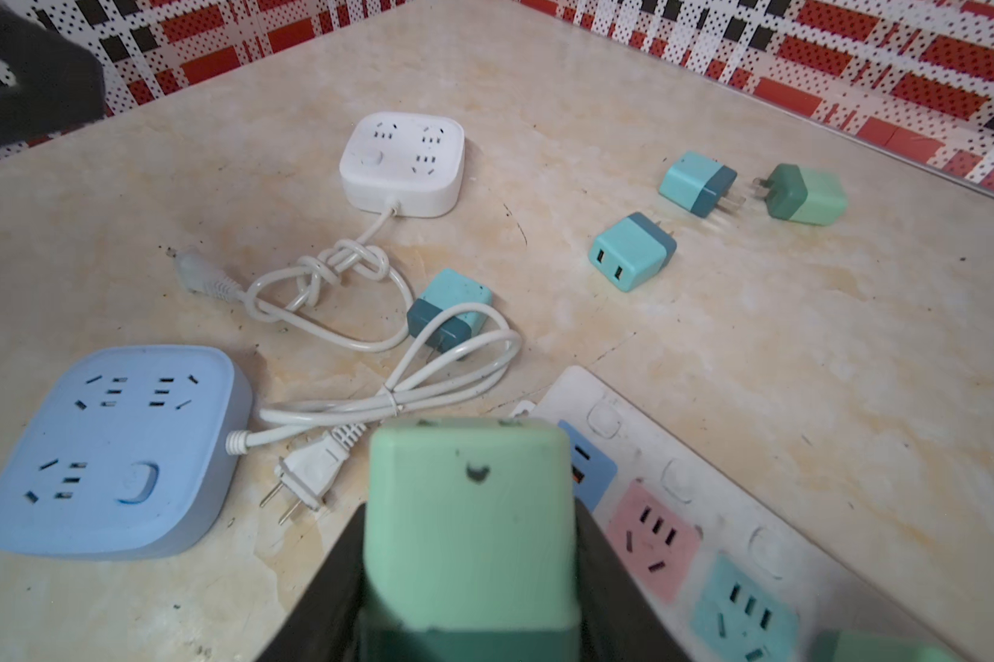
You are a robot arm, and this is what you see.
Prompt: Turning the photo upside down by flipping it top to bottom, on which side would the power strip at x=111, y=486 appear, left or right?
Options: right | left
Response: left

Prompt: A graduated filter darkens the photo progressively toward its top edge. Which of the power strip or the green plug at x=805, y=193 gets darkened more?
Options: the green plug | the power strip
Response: the green plug

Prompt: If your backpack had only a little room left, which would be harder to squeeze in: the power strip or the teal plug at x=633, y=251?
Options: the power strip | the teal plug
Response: the power strip

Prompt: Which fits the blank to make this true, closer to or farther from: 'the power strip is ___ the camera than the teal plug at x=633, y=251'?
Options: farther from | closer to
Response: closer to

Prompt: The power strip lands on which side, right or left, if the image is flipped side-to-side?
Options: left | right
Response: right

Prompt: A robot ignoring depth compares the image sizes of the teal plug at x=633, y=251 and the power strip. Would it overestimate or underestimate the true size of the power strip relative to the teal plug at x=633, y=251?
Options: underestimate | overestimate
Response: overestimate

